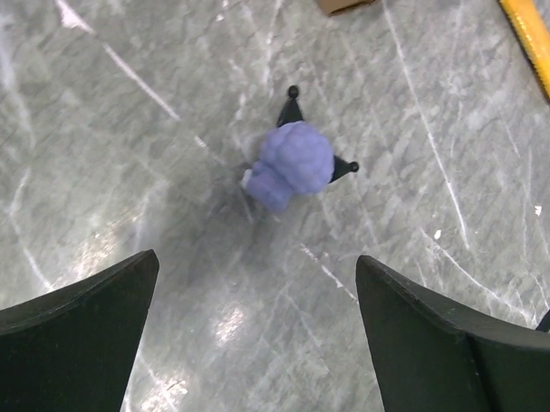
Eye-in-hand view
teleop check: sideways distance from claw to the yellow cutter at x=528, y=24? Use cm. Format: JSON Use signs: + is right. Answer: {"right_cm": 21.6}
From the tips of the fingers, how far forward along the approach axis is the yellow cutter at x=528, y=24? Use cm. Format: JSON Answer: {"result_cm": 22.9}
